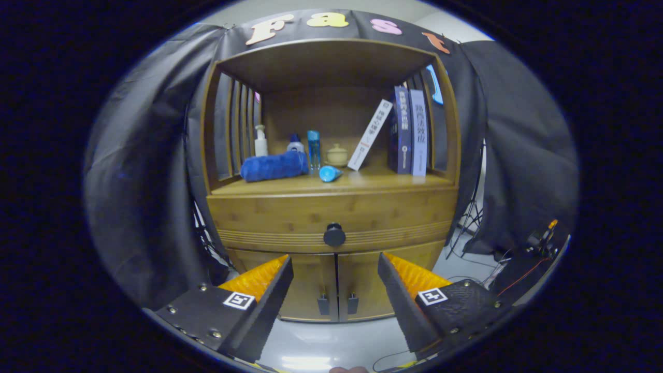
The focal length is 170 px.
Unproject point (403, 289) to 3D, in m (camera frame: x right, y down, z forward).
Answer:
(0.043, 0.069, 0.084)

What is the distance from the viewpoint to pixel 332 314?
1.395ft

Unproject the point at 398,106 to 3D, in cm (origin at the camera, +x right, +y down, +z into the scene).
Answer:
(16.0, -25.5, 35.9)

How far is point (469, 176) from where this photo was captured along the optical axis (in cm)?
79.3

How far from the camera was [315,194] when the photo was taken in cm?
28.8

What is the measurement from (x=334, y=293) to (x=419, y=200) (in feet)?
1.124

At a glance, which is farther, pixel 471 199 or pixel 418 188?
pixel 471 199

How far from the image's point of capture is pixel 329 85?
53.3cm

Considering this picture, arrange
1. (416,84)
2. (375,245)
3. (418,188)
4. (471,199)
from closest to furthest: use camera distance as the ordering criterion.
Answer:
(418,188)
(375,245)
(416,84)
(471,199)

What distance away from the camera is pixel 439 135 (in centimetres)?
67.7

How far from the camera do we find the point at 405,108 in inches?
13.96

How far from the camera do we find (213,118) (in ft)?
0.910

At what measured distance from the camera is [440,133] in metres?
0.673

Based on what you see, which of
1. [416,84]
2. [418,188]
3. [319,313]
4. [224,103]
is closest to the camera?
[418,188]

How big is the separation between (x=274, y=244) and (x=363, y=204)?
0.199m

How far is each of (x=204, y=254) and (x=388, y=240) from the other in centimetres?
85.4

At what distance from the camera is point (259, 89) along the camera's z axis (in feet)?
1.570

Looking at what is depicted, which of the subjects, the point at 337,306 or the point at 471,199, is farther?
the point at 471,199

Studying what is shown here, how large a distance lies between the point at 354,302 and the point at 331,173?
397mm

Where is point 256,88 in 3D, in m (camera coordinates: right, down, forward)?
(-0.293, -0.444, 0.459)

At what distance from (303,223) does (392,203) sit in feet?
0.549

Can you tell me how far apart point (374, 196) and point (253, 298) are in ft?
0.843

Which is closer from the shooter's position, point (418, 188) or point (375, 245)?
point (418, 188)
